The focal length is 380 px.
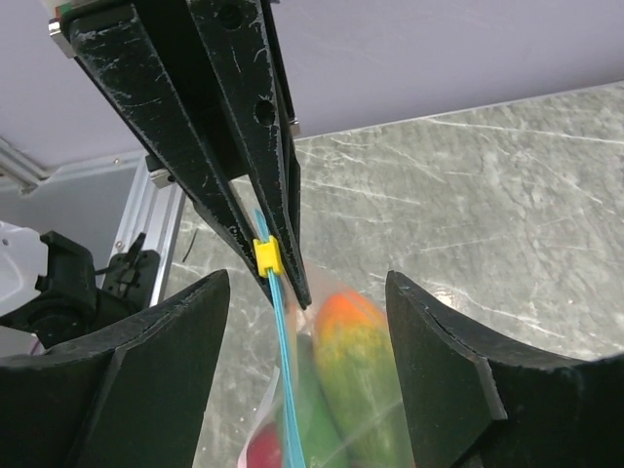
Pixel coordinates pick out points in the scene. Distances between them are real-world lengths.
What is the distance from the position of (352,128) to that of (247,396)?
0.378 meters

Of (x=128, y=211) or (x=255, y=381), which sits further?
(x=128, y=211)

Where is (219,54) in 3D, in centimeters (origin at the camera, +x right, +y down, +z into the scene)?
(-3.2, -5.8, 12.4)

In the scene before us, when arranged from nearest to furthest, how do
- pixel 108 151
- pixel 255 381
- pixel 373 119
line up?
pixel 255 381
pixel 373 119
pixel 108 151

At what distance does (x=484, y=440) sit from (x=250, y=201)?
452mm

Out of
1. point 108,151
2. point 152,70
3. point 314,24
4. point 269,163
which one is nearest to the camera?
point 152,70

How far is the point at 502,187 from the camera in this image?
423 millimetres

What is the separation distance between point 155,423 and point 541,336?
13.87 inches

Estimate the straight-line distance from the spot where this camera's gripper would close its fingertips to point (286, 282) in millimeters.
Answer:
14

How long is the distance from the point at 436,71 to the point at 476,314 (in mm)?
305

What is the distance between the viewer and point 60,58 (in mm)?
477

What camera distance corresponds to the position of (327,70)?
1.578 ft

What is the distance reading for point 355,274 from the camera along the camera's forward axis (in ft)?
1.365

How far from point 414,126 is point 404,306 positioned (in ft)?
1.398

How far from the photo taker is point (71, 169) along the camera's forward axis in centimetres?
63.0

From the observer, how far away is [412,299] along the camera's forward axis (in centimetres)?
10.9

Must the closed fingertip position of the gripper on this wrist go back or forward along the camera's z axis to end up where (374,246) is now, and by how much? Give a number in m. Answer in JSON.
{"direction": "forward", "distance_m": 0.277}

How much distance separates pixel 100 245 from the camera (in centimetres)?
53.1

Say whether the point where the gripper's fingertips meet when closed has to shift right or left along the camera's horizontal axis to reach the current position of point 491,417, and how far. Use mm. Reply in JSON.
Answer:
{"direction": "right", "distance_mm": 31}

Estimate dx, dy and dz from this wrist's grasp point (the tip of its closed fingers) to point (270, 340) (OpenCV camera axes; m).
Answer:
(-0.046, 0.096, 0.253)

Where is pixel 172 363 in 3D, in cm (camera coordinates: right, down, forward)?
(-3.6, 3.2, 9.4)

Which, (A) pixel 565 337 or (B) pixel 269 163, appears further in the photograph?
(A) pixel 565 337

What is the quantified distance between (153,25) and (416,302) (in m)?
0.120

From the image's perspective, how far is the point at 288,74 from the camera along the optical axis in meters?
0.485

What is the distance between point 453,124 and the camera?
48.4 centimetres

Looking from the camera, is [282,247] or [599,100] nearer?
[282,247]

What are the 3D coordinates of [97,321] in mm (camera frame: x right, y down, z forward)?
(-224, 90, 384)
